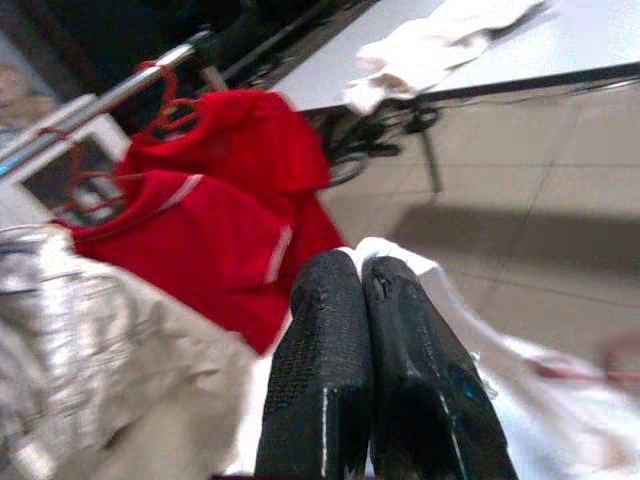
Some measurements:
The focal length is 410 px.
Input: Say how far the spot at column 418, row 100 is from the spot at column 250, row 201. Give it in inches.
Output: 11.8
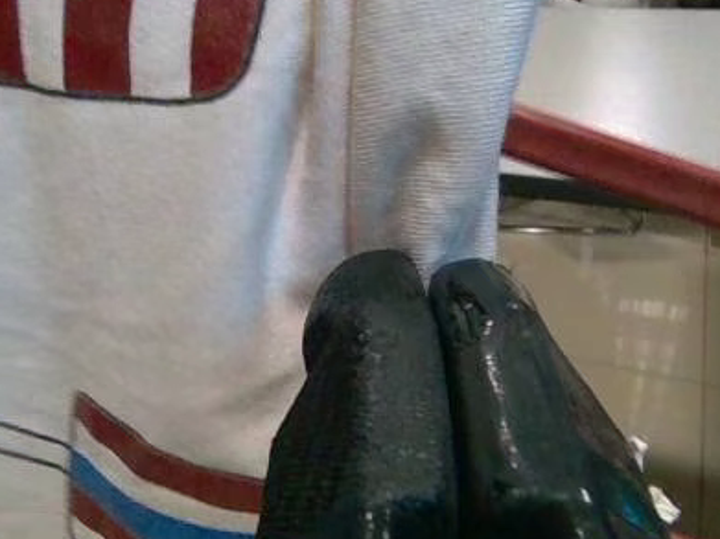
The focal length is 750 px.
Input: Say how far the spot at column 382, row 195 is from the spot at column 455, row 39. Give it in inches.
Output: 0.9
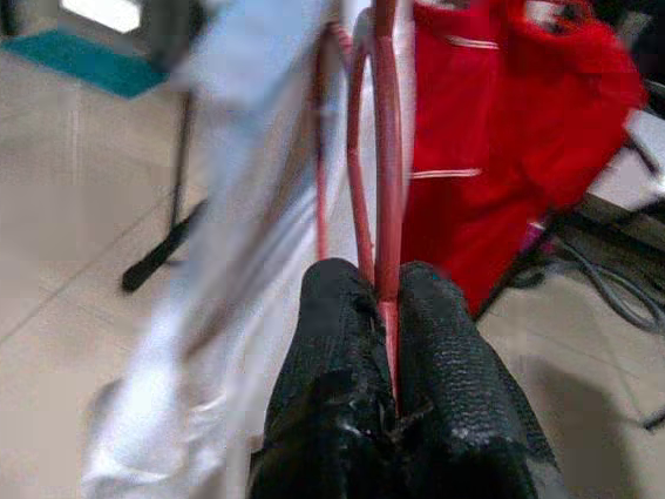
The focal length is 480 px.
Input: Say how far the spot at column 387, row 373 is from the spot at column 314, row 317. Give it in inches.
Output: 0.6
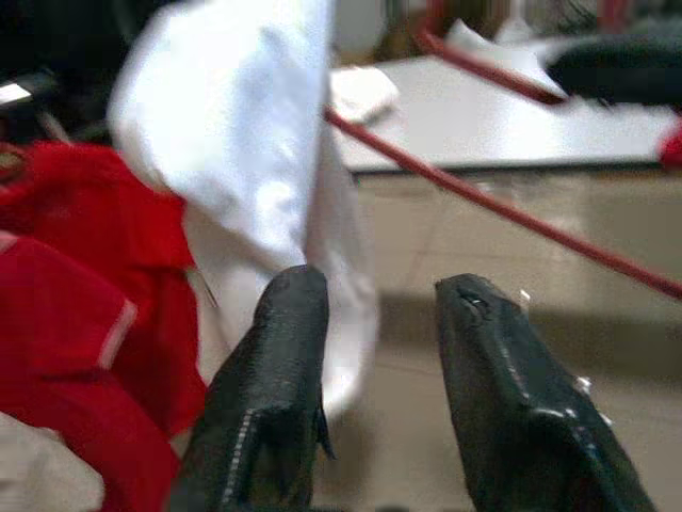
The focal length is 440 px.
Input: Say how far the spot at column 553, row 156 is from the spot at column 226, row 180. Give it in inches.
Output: 16.0
